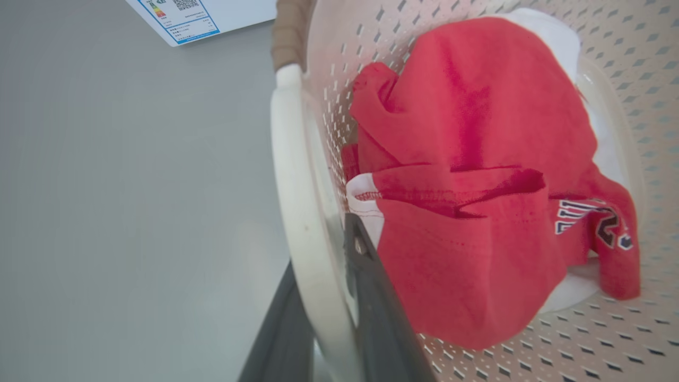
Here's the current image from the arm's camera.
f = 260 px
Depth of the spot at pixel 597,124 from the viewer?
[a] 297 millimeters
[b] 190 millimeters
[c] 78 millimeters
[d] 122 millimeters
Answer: b
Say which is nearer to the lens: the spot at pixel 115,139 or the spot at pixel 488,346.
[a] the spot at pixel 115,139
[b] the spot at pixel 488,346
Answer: b
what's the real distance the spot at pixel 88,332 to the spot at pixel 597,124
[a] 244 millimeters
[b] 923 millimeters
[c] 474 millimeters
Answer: c
